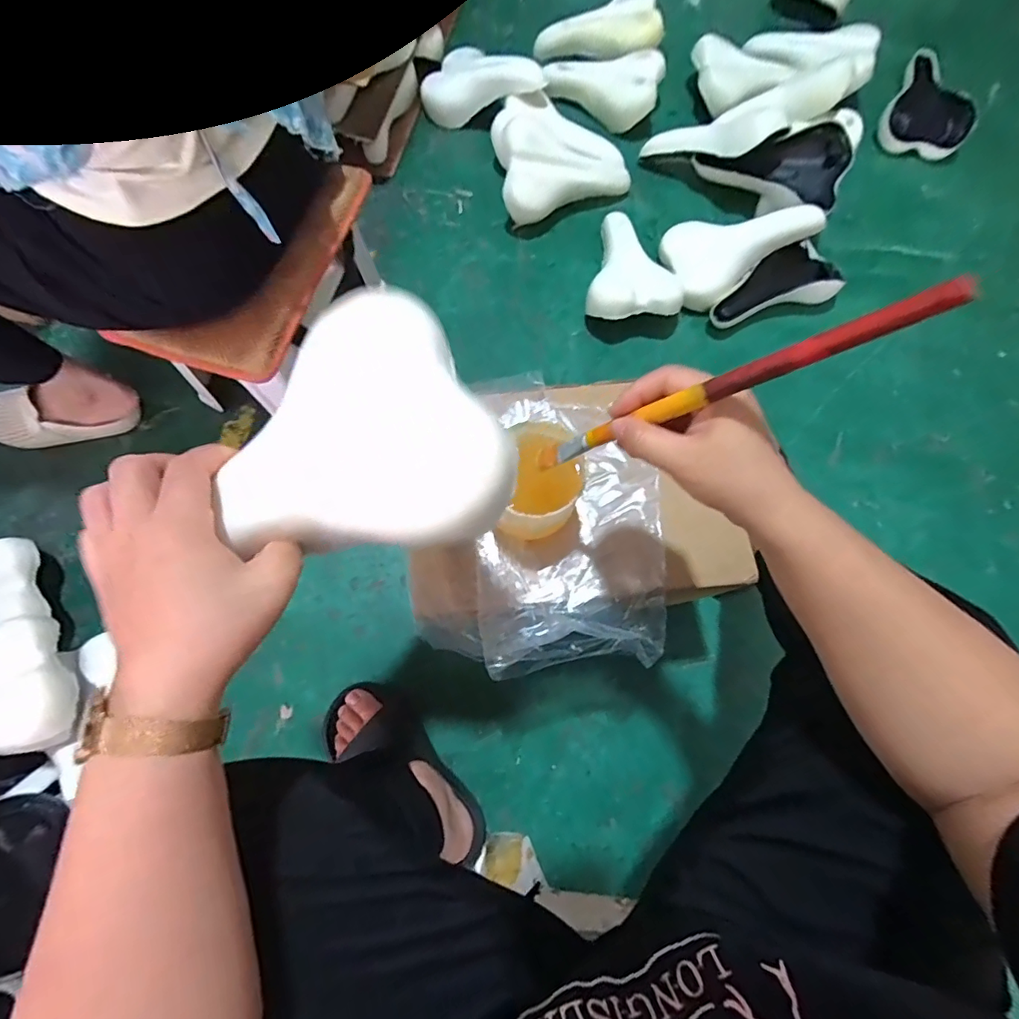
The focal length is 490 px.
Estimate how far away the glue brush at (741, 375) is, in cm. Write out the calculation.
Edges: (541, 459), (976, 285)
True span across the line of sight ≈ 29.3 cm
Span in the image = √((976 - 541)² + (459 - 285)²) = 469 px
Depth = focal length × true span / span in the image = 490 × 29.3 / 469 = 30.6 cm
